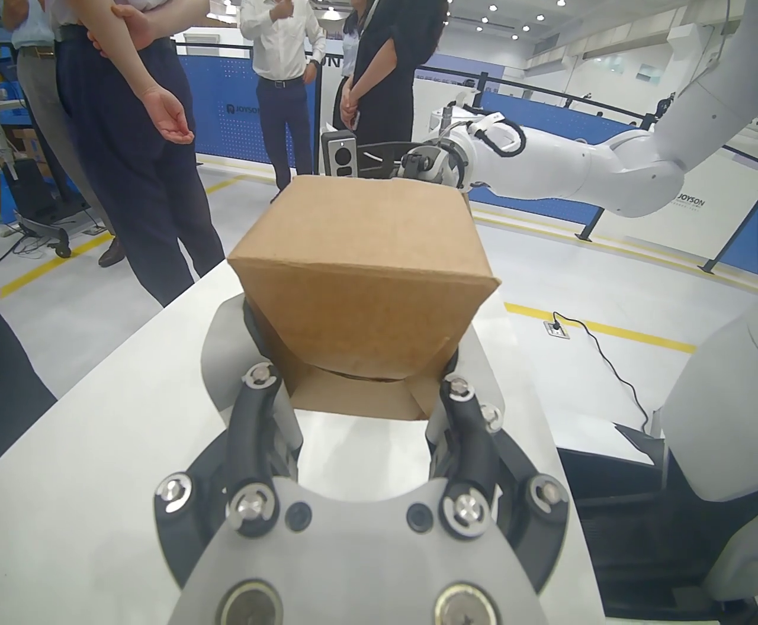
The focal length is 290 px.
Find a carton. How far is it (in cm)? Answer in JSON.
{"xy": [362, 283], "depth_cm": 7.5}
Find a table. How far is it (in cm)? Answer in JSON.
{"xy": [106, 450], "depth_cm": 26.6}
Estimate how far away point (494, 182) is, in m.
0.353
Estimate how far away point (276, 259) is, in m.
0.074
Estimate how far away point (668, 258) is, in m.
2.628
